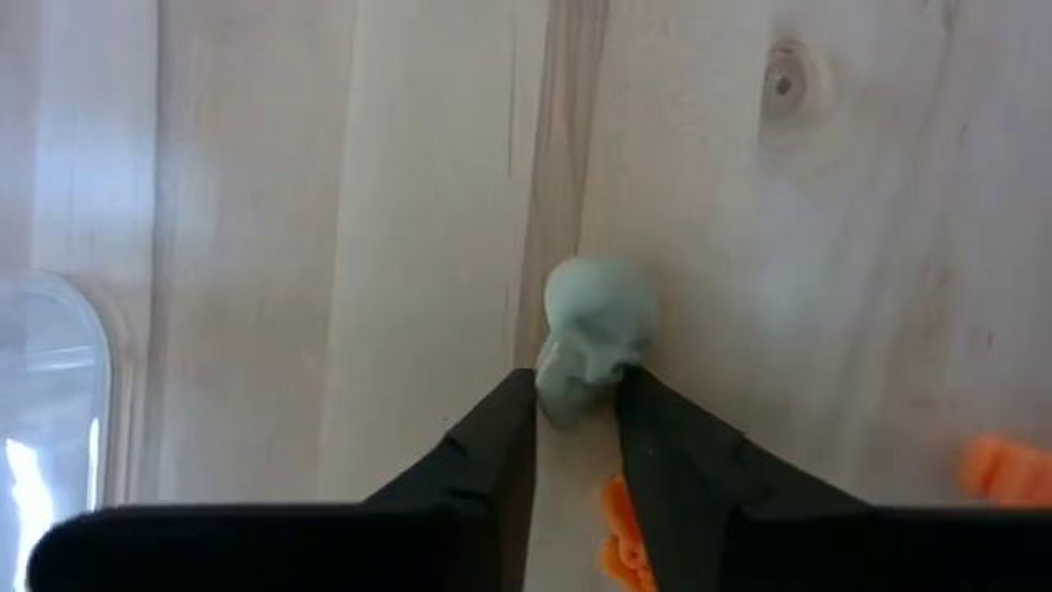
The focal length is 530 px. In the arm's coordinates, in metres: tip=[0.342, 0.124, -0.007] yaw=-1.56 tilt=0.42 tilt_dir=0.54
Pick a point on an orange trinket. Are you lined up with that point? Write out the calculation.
Orange trinket: pixel (617, 535)
Spot straight below the gripper: (579, 393)
Offset right in the image: about 0.008 m
Offset up in the image: about -0.029 m
Image right, in the arm's axes = (cos(yaw), sin(yaw)) = (cos(-1.56), sin(-1.56)) = (0.011, -1.000)
Image up, in the arm's axes = (-sin(yaw), cos(yaw)) = (1.000, 0.011)
Move = offset right * image right + offset up * image up = 0.008 * (0.011, -1.000) + (-0.029) * (1.000, 0.011) = (-0.029, -0.008) m
Goal = tip + move = (0.342, 0.124) + (-0.029, -0.008) = (0.313, 0.116) m
Distance to move = sqrt((-0.029)^2 + (-0.008)^2) = 0.030 m
Lined up (within 0.02 m)? 0.030 >= 0.02, so no
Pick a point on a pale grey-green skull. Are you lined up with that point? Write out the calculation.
Pale grey-green skull: pixel (587, 329)
Spot straight below the gripper: (579, 393)
Offset right in the image: about 0.002 m
Offset up in the image: about 0.013 m
Image right, in the arm's axes = (cos(yaw), sin(yaw)) = (cos(-1.56), sin(-1.56)) = (0.011, -1.000)
Image up, in the arm's axes = (-sin(yaw), cos(yaw)) = (1.000, 0.011)
Move = offset right * image right + offset up * image up = 0.002 * (0.011, -1.000) + 0.013 * (1.000, 0.011) = (0.013, -0.002) m
Goal = tip + move = (0.342, 0.124) + (0.013, -0.002) = (0.355, 0.122) m
Distance to move = sqrt(0.013^2 + (-0.002)^2) = 0.013 m
Lined up (within 0.02 m)? 0.013 < 0.02, so yes
